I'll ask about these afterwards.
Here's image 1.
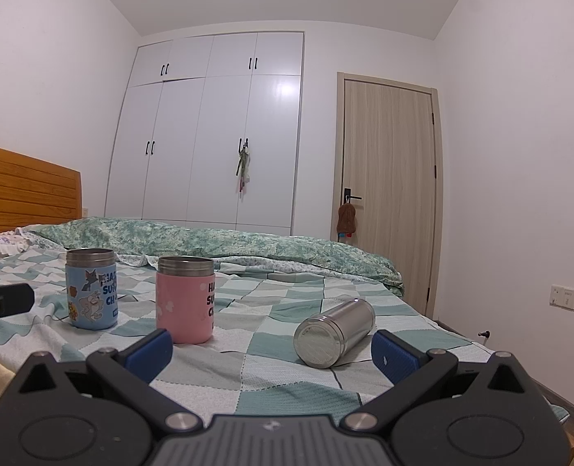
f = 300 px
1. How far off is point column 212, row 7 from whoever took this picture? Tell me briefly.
It's 227.5 centimeters away.
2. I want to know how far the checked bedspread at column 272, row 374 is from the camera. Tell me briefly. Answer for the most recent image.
Somewhere near 28.8 centimeters.
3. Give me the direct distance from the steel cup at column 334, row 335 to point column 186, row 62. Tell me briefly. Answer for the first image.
About 299.0 centimeters apart.
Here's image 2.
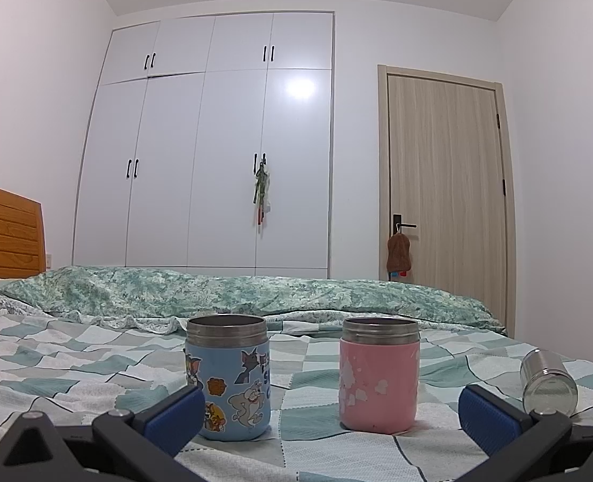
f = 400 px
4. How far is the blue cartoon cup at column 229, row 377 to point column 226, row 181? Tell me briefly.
Roughly 222.0 centimeters in a straight line.
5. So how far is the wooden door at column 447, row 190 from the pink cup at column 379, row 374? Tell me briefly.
Estimated: 229.6 centimeters.
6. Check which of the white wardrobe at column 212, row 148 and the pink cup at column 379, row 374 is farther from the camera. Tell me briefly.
Looks like the white wardrobe.
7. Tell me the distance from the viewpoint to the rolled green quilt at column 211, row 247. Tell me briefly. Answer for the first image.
119.9 centimeters, roughly.
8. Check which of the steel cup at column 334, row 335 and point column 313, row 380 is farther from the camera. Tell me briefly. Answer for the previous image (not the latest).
It's the steel cup at column 334, row 335.
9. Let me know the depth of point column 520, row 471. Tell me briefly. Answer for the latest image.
That's 6.0 centimeters.
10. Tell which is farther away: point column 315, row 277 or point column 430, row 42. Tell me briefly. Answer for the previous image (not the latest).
Point column 430, row 42 is farther.
